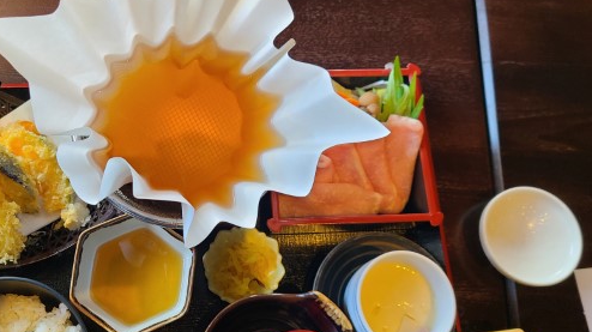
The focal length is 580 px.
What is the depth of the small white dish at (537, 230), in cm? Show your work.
Edges: (479, 236), (583, 236)
Physical size ≈ 9.2 cm
Apparent size = 583 - 479 = 104 px
Depth = focal length · physical size / apparent size = 580 · 9.2 / 104 = 51.3 cm
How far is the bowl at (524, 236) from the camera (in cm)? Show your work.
Edges: (479, 236), (582, 236)
Physical size ≈ 9.2 cm
Apparent size = 582 - 479 = 103 px
Depth = focal length · physical size / apparent size = 580 · 9.2 / 103 = 51.8 cm
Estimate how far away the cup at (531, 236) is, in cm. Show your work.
Edges: (479, 236), (582, 236)
Physical size ≈ 9.2 cm
Apparent size = 582 - 479 = 103 px
Depth = focal length · physical size / apparent size = 580 · 9.2 / 103 = 51.8 cm
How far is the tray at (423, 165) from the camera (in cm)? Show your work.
Edges: (270, 195), (438, 195)
Physical size ≈ 15.3 cm
Apparent size = 438 - 270 = 168 px
Depth = focal length · physical size / apparent size = 580 · 15.3 / 168 = 52.8 cm
